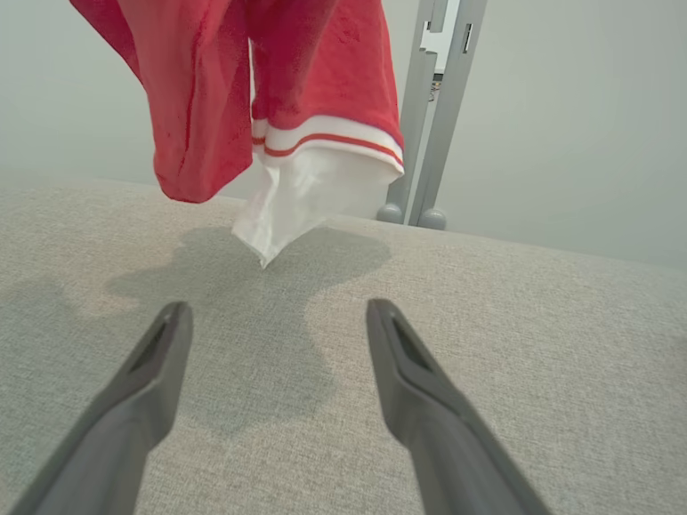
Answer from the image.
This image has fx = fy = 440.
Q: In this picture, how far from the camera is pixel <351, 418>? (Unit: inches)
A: 8.9 in
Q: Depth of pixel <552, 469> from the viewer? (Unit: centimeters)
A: 22.0 cm
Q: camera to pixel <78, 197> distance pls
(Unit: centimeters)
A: 41.2 cm
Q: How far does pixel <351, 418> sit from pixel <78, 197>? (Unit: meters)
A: 0.362 m
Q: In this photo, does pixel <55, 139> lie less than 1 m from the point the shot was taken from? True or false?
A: True
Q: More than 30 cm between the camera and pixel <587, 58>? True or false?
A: True
